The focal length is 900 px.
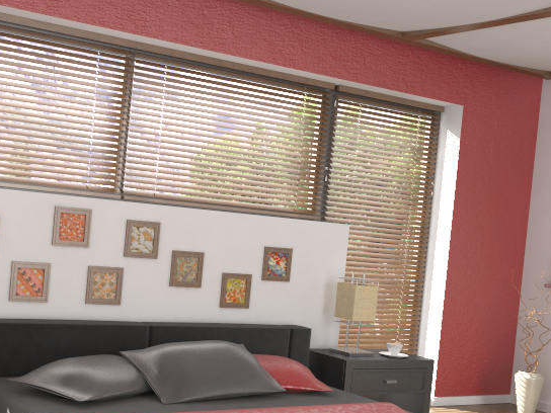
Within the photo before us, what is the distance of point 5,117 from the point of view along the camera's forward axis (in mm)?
4634

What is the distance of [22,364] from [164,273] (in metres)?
0.97

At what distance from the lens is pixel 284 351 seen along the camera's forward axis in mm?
5151

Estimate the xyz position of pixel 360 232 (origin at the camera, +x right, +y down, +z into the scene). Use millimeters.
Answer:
(567, 176, 6076)

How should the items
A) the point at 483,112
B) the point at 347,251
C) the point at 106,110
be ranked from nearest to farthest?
the point at 106,110
the point at 347,251
the point at 483,112

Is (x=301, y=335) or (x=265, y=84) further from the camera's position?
(x=265, y=84)

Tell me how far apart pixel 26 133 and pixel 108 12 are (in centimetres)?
77

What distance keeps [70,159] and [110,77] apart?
0.54m

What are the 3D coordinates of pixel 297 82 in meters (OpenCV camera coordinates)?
(0.14, -0.78, 5.76)

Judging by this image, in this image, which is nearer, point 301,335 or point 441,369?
point 301,335

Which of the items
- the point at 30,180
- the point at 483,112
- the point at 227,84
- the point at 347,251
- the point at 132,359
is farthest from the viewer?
the point at 483,112

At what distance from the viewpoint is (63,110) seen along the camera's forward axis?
4835mm

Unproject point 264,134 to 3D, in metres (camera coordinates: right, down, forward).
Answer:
(-0.07, -0.44, 5.58)

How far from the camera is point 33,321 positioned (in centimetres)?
430

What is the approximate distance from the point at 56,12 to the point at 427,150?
2.89 meters

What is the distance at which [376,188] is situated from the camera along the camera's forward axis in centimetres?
613

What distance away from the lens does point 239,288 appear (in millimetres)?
5181

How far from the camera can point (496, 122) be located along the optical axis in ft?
21.5

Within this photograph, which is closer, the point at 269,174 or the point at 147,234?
the point at 147,234

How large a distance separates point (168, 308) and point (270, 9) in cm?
186

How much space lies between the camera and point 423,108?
641 cm

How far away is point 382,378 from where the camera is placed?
5266 mm

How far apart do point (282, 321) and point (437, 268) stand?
1.51m
